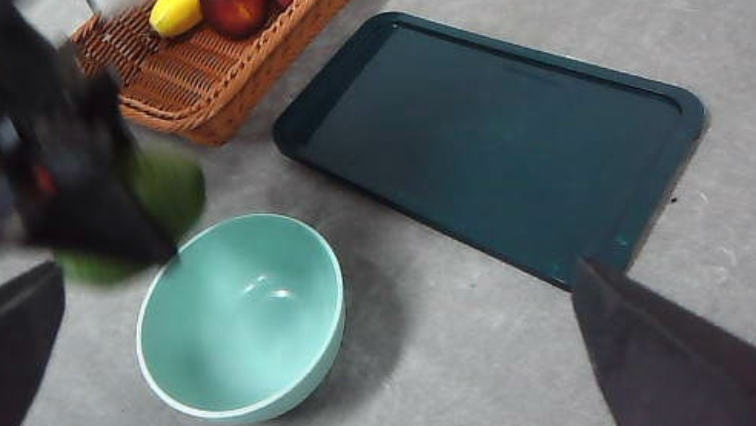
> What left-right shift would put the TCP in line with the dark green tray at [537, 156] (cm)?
right 14.5
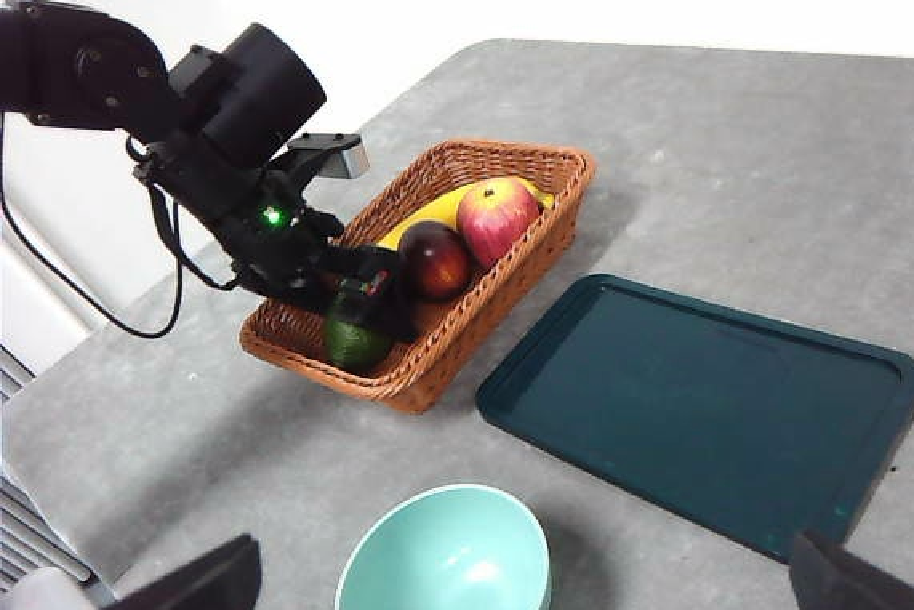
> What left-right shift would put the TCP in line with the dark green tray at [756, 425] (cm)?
right 14.7
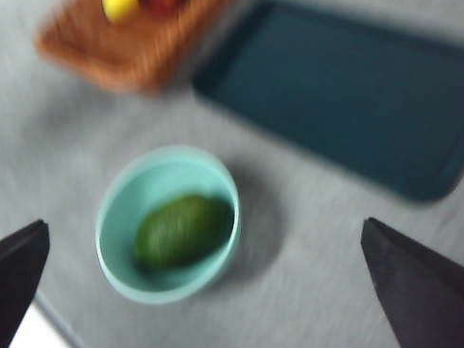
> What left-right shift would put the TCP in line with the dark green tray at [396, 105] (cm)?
right 16.8
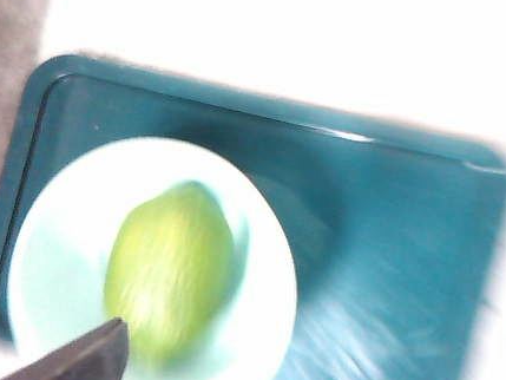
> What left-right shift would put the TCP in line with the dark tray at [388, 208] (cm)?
right 3.2
